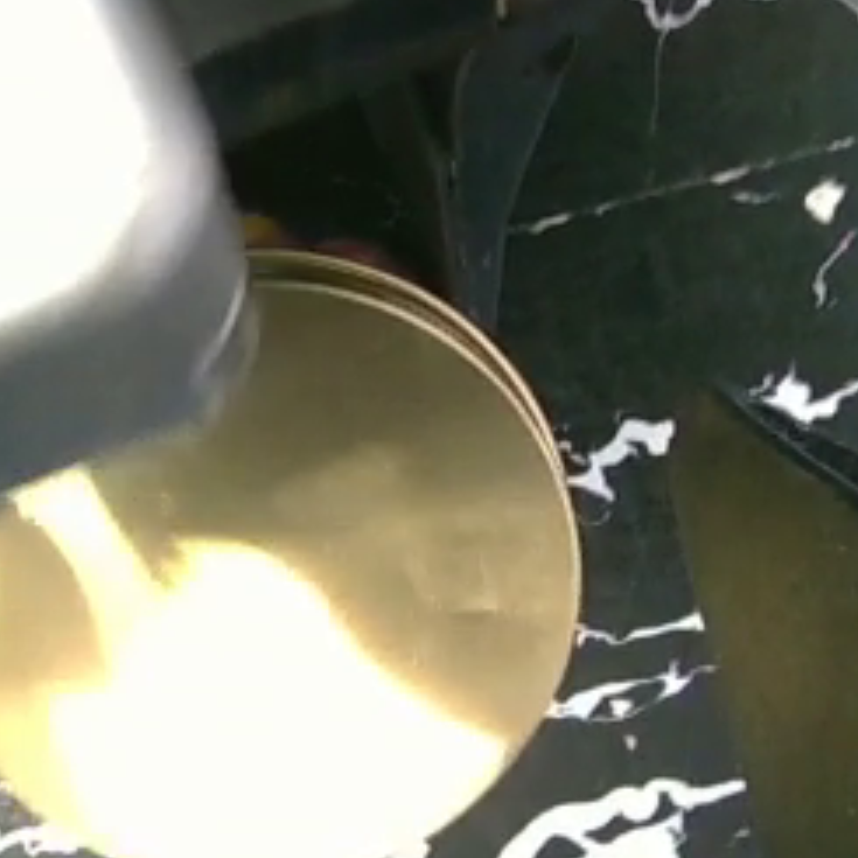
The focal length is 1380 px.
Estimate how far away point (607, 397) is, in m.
0.24
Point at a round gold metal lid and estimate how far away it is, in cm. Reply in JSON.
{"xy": [253, 646], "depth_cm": 17.1}
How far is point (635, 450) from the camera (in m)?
0.24
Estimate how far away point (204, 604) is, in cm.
17.0
